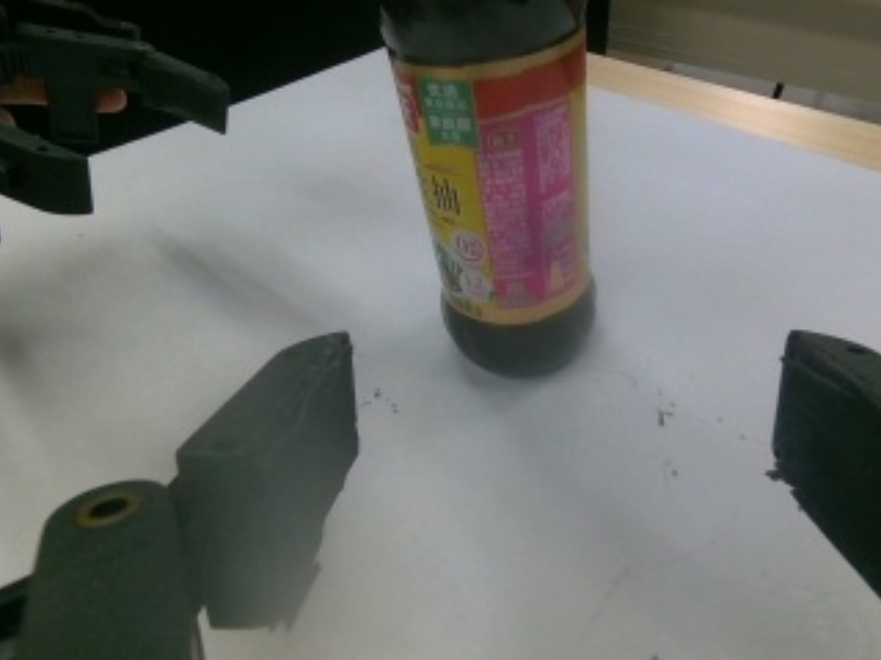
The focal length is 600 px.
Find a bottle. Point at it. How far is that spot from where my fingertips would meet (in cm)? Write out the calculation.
Where the fingertips would meet: pixel (558, 364), depth ≈ 11.2 cm
Bottle: pixel (485, 53), depth ≈ 16.0 cm
Forward = object depth - fingertip depth = 16.0 - 11.2 = 4.8 cm
Right of the fingertips ≈ -1.6 cm
Down from the fingertips ≈ -8.1 cm
Total distance = sqrt(forward^2 + right^2 + down^2) = sqrt(4.8^2 + (-1.6)^2 + (-8.1)^2) = 9.6 cm
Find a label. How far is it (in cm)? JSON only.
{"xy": [494, 116], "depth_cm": 17.1}
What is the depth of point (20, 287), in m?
0.34
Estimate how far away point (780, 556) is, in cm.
18.6
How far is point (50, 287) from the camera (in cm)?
34.1
